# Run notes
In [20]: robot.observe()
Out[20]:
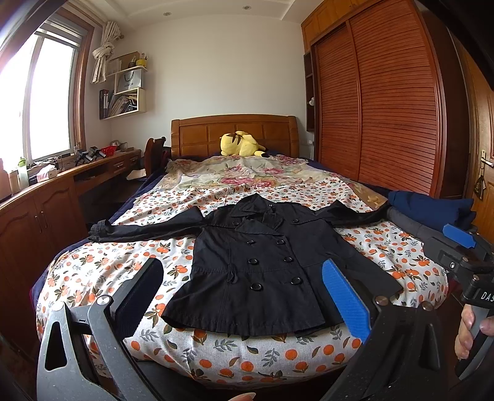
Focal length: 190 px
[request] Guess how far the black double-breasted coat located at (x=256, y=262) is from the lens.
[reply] about 0.458 metres
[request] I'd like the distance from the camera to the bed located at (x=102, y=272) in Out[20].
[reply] about 0.390 metres
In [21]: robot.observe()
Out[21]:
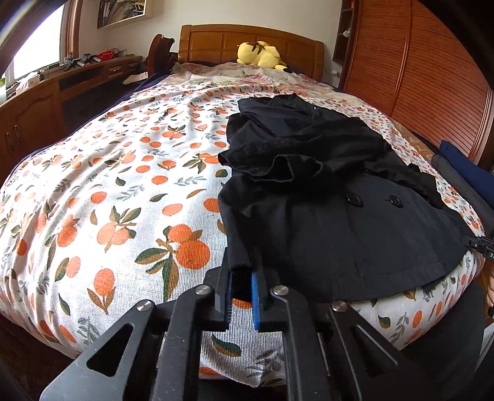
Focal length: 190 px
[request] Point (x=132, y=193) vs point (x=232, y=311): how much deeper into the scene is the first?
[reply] about 0.078 metres
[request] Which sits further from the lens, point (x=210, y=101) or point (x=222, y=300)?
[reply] point (x=210, y=101)
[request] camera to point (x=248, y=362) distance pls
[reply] about 0.088 metres
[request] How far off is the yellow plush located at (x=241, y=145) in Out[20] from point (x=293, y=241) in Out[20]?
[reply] about 1.450 metres
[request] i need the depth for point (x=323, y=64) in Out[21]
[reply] about 1.421 metres
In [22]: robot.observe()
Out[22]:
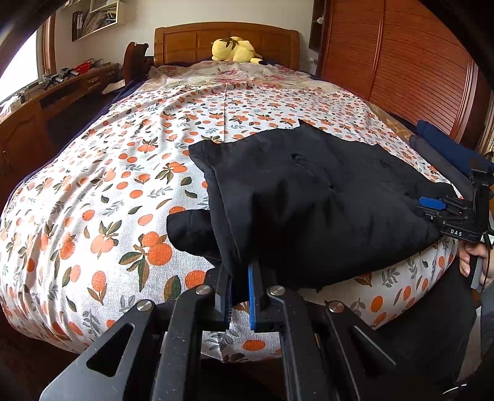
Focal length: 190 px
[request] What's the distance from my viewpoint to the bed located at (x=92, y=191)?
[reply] about 0.235 metres
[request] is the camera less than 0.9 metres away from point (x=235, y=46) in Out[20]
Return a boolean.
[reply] false
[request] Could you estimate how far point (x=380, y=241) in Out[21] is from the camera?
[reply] about 0.156 metres
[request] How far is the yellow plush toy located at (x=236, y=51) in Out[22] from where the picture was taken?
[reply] about 1.202 metres
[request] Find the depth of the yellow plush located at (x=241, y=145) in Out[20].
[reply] about 1.799 metres
